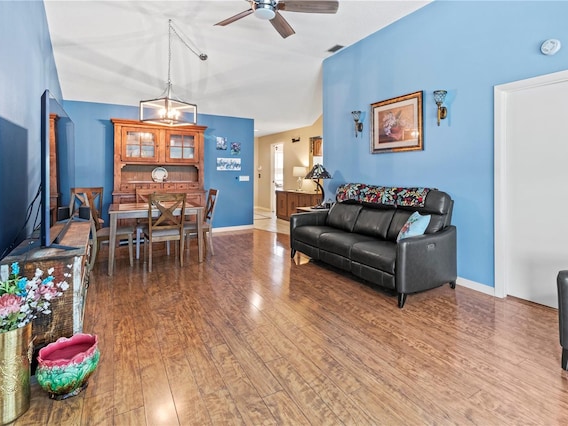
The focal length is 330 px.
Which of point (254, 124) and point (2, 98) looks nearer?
point (2, 98)

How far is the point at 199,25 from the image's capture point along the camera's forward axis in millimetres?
3955

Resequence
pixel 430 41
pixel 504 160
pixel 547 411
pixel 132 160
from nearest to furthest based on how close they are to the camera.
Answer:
pixel 547 411 → pixel 504 160 → pixel 430 41 → pixel 132 160

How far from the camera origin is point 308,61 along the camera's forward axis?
5.16 metres

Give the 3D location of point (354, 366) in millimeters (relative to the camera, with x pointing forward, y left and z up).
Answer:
(1950, -424, -918)

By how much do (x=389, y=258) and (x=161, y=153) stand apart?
4901 millimetres

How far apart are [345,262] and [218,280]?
4.57 ft

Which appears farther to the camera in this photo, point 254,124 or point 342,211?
point 254,124

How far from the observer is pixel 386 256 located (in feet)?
9.61

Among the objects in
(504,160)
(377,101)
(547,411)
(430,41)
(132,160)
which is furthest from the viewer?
(132,160)

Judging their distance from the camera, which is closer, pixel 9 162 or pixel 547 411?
pixel 547 411

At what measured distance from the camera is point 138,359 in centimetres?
208

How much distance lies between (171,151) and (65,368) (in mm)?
5204

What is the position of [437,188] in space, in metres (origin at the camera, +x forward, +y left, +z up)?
(3.56, -1.70, 0.27)

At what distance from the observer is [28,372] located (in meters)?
1.62

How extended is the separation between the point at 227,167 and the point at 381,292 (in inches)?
192

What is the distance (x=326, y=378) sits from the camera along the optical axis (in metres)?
1.84

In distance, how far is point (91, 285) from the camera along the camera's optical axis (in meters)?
3.49

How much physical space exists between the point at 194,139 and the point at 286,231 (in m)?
2.61

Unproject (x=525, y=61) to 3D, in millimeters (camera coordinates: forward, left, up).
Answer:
(2755, -2084, 1305)

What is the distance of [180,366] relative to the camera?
199 cm

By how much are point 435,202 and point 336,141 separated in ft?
7.13

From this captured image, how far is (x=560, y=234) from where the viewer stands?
266 cm
